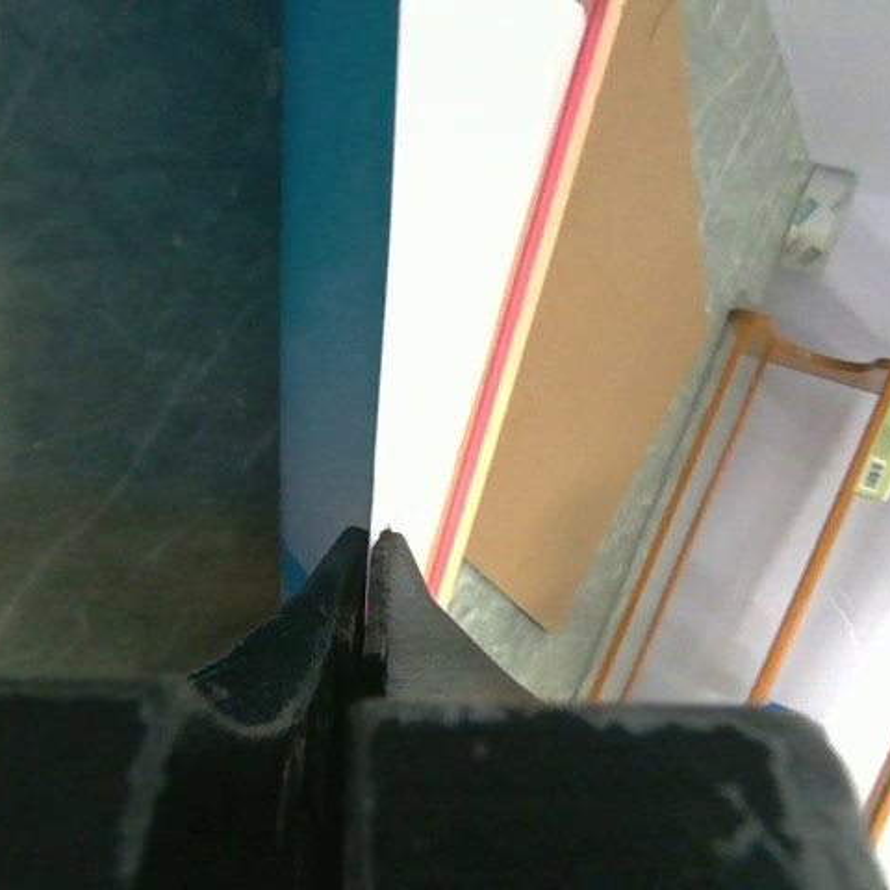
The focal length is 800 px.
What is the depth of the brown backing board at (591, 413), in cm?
53.8
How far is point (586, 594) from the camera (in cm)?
71.4
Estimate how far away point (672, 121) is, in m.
0.474
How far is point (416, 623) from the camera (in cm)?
9.6
